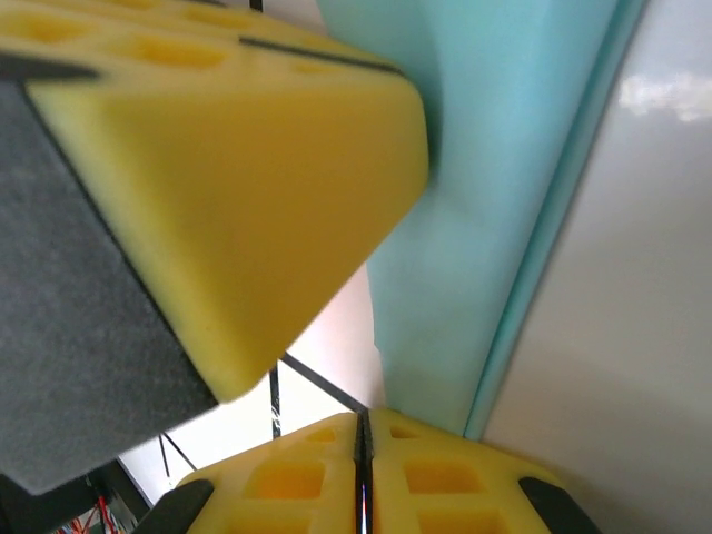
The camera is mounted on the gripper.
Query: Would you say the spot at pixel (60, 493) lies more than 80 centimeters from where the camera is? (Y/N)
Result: N.
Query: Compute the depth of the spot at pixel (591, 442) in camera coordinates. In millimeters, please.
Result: Approx. 62 millimeters.
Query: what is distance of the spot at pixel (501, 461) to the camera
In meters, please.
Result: Approx. 0.067 meters.
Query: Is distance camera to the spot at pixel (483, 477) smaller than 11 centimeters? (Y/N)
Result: Y.
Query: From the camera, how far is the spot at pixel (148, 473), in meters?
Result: Approx. 0.266 meters.
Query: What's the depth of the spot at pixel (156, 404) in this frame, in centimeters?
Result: Approx. 4.9 centimeters.
